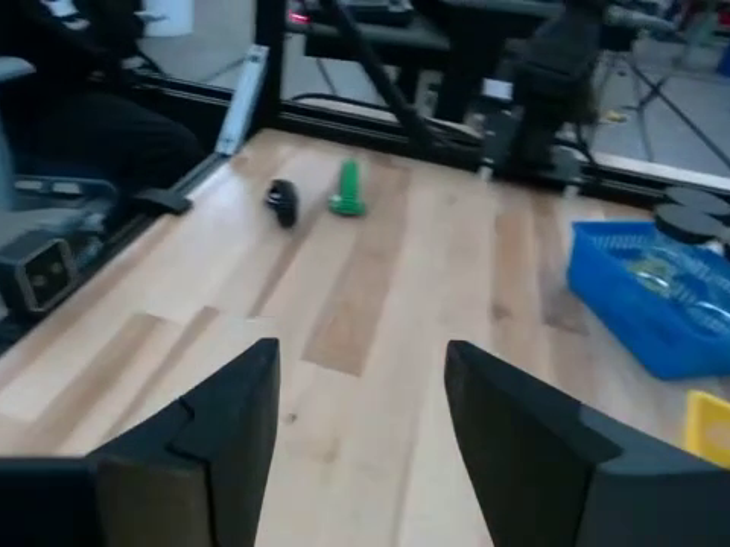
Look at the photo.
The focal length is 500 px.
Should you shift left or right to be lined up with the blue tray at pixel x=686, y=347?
Right.
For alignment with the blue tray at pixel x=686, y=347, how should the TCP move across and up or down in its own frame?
Right 9.8 in, then down 4.3 in.
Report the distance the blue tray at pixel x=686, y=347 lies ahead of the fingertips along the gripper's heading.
8.2 in.
